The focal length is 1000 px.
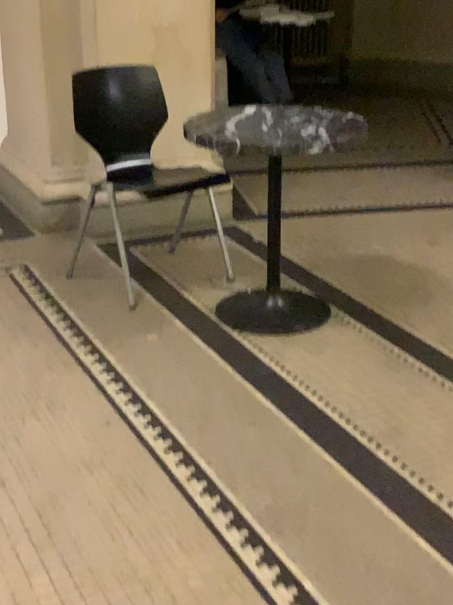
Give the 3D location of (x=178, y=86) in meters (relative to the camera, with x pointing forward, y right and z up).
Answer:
(4.53, -0.22, 0.98)

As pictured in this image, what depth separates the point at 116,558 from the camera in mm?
2336

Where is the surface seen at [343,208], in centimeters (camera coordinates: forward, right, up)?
(477, 56, 45)

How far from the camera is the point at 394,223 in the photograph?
4630 mm

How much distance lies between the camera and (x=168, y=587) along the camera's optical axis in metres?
2.24

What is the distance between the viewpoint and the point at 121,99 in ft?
13.3

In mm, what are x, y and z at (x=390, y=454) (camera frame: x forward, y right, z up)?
(2765, 450, -417)

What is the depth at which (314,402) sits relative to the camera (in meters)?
3.05

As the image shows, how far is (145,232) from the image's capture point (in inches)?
180

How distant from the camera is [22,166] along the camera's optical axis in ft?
15.3

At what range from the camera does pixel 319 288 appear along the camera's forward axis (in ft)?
12.8

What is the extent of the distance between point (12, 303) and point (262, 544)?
175 cm

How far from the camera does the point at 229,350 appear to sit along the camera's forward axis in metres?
3.39
